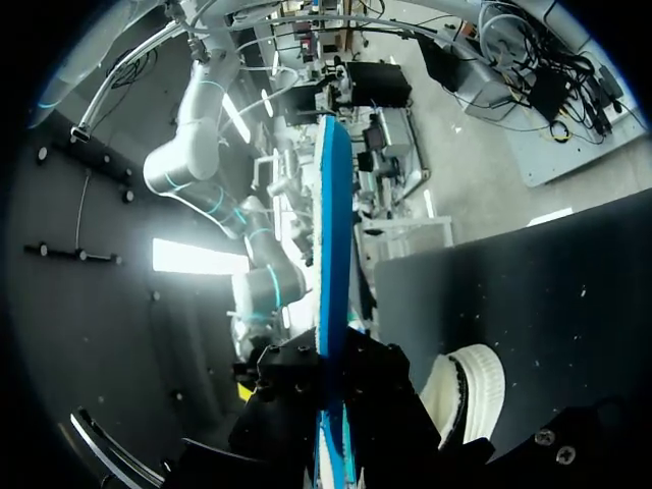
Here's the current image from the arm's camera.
camera-to-insole seen at (331, 234) distance	2.9 inches
range the insole seen at (331, 234) to point (463, 398)	6.9 inches
distance camera to point (159, 263)	58.9 inches
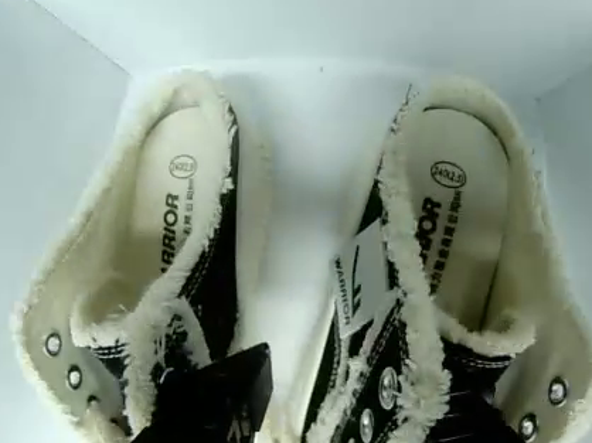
camera-to-shoe seen at (459, 263) distance	4.8 inches
range the shoe seen at (459, 263) to point (373, 119)	3.5 inches
distance camera to point (560, 81)	4.5 inches
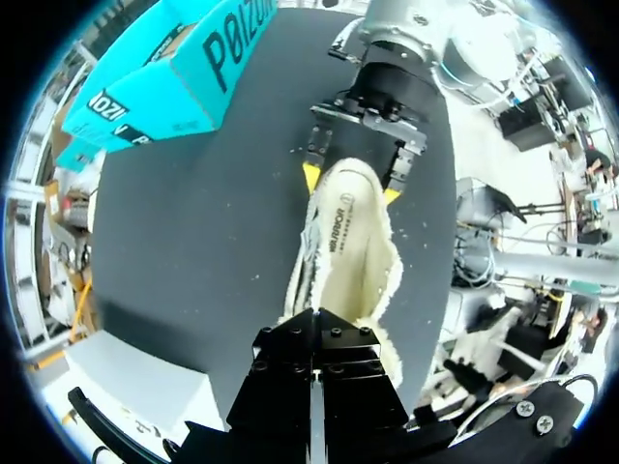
camera-to-point (311, 156) distance	8.1 inches
range point (291, 108) to the shoe seen at (348, 243)	8.1 inches
distance camera to the shoe seen at (348, 243)	9.1 inches
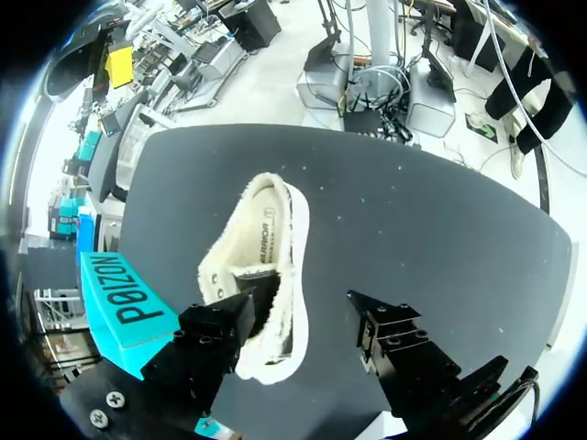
camera-to-point (289, 279) distance	6.2 inches
range point (183, 115) to point (289, 279)	83.7 inches
distance camera to point (183, 115)	58.6 inches
